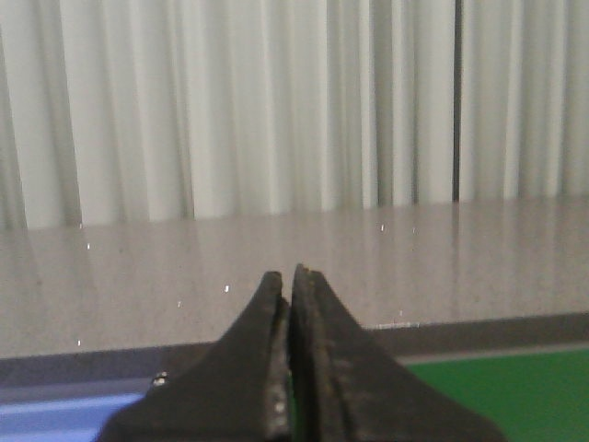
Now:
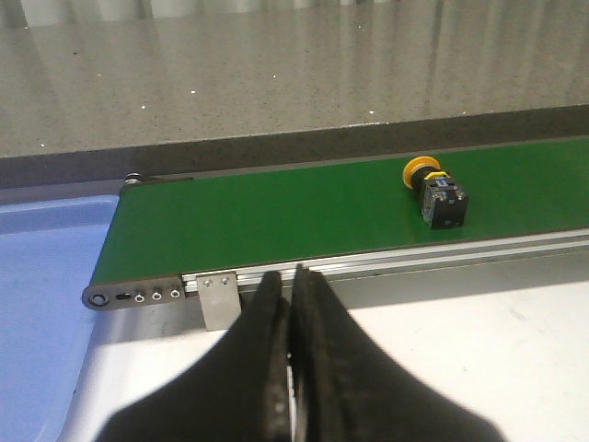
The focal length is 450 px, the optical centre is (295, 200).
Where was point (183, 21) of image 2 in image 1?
[221, 221]
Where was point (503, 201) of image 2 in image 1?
[552, 416]
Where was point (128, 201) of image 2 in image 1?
hidden
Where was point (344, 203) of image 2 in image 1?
hidden
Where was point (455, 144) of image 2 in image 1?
[490, 347]
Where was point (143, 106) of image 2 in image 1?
[178, 303]
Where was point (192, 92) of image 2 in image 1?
[226, 289]
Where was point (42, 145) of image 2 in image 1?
[79, 342]
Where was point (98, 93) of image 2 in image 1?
[138, 289]
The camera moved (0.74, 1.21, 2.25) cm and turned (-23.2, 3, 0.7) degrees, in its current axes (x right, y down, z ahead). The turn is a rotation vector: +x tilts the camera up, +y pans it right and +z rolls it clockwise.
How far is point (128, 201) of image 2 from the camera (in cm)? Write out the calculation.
In image 1: hidden, so can't triangulate
Estimated depth ≈ 47.4 cm
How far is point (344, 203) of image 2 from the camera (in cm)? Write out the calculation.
In image 1: hidden, so can't triangulate
Estimated depth ≈ 45.1 cm
